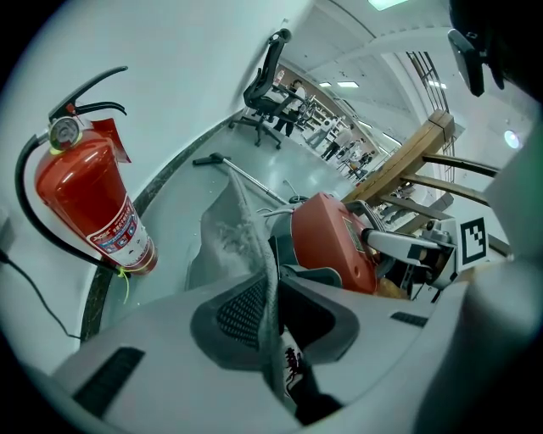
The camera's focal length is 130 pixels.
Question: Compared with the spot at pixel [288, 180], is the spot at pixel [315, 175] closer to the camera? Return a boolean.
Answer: False

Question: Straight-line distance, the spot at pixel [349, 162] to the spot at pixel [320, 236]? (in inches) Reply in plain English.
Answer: The distance is about 214.0 inches.

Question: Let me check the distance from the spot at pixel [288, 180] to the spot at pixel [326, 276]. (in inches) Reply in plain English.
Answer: Looks like 43.9 inches.

